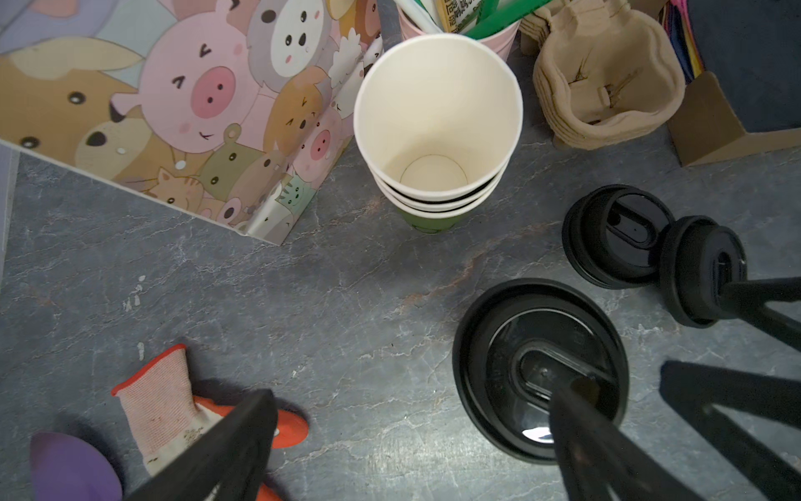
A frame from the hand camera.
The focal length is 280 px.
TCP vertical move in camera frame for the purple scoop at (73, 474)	Down.
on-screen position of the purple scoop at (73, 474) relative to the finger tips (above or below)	Below.
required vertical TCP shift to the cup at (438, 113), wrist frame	Up by 0.077 metres.
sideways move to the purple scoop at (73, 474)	Left by 0.306 metres.
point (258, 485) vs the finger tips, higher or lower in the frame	Lower.
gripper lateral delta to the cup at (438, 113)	Right by 0.023 metres.
